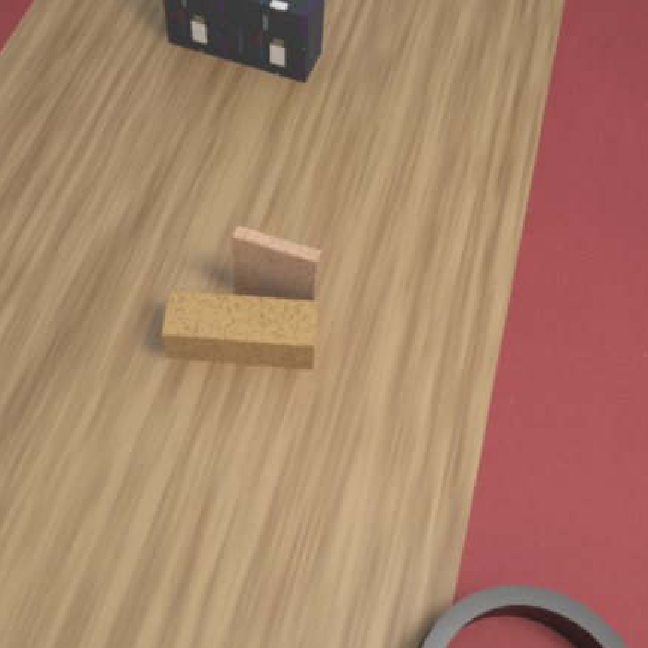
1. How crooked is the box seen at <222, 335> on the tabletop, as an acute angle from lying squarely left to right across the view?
3°.
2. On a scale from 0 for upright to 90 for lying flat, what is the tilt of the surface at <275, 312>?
90°.
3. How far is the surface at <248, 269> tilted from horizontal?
90°.
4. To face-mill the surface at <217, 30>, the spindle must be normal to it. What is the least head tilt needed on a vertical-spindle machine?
90°.
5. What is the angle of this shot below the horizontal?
61°.
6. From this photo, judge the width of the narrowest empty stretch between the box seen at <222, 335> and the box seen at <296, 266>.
0.4 centimeters.
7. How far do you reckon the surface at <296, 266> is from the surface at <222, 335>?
4.7 centimeters.
